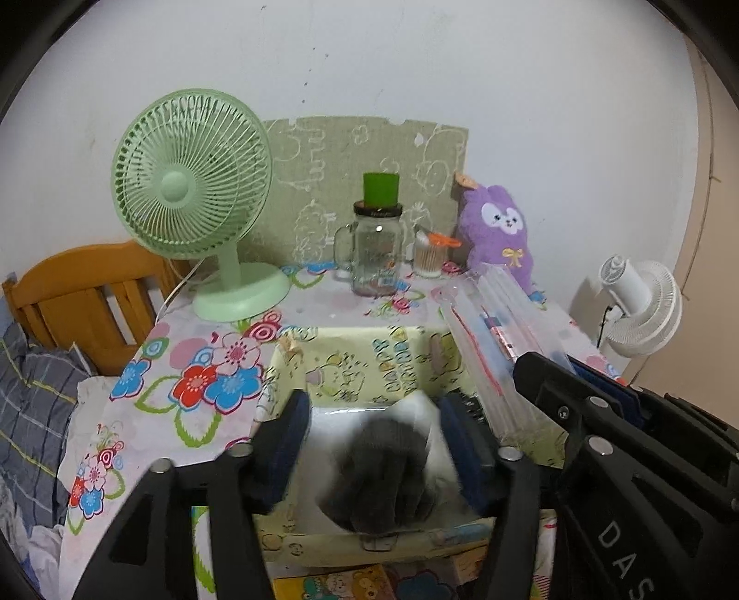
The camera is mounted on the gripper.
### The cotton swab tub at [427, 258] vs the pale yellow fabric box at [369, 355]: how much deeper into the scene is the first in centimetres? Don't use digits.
Twenty-seven centimetres

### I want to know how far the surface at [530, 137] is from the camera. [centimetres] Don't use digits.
Forty-three centimetres

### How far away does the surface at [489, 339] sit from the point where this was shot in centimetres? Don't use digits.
Thirteen centimetres

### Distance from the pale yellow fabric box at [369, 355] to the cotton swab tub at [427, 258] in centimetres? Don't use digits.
Thirty-two centimetres

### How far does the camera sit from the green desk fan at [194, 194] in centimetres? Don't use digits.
Twenty-four centimetres

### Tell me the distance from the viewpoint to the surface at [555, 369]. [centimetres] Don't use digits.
Nine centimetres

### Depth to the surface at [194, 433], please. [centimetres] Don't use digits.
Twenty-three centimetres

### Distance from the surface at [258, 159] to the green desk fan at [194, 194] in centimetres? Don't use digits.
Eight centimetres

